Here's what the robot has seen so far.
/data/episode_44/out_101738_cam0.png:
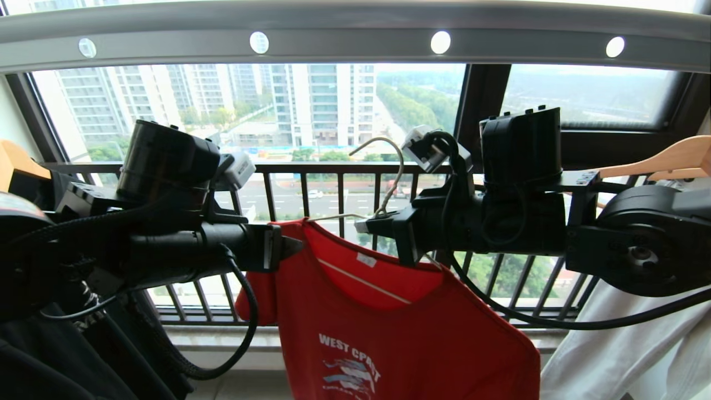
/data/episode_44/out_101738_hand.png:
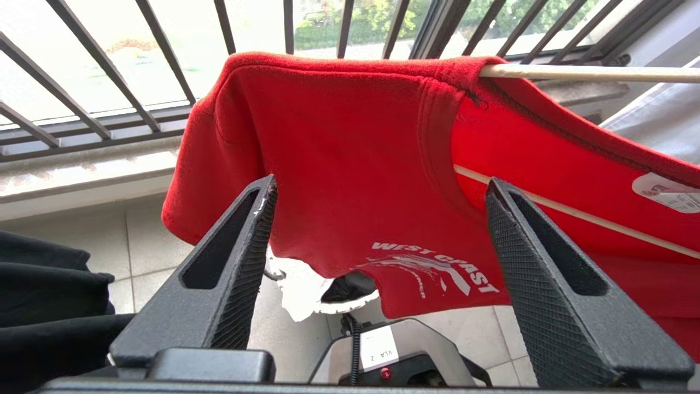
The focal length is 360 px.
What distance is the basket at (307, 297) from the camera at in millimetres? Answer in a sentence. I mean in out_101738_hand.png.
The basket at (307, 297) sits about 902 millimetres away.
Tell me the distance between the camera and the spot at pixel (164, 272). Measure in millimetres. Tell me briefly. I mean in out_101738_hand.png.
Roughly 1258 millimetres.
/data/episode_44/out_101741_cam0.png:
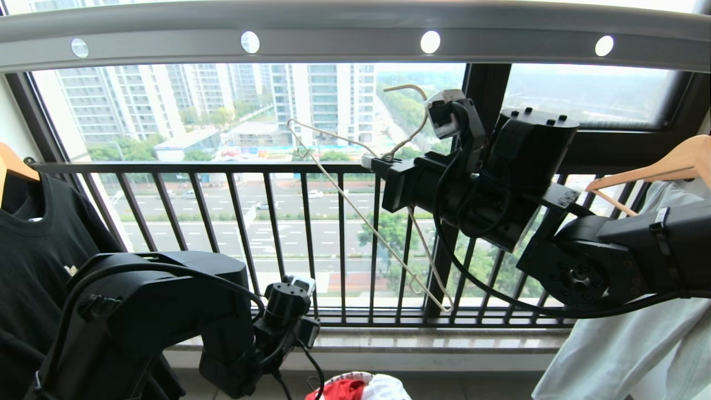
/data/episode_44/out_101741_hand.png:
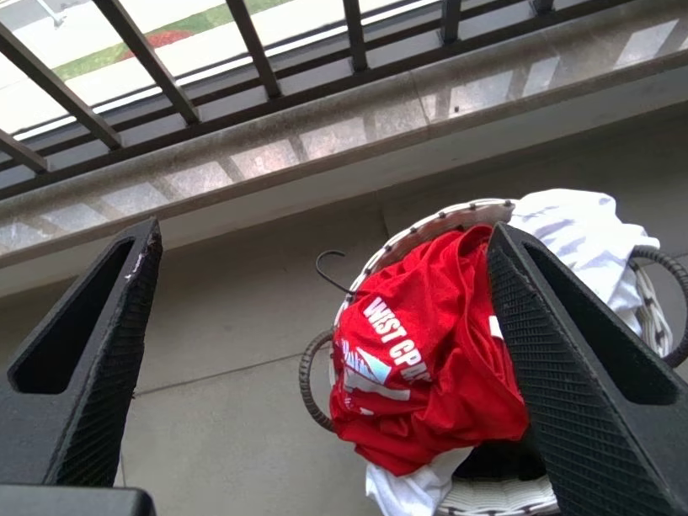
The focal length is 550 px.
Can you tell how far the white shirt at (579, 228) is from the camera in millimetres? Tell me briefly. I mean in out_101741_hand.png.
Around 732 millimetres.
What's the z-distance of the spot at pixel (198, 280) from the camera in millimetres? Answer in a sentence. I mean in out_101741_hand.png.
I'd say 1129 millimetres.
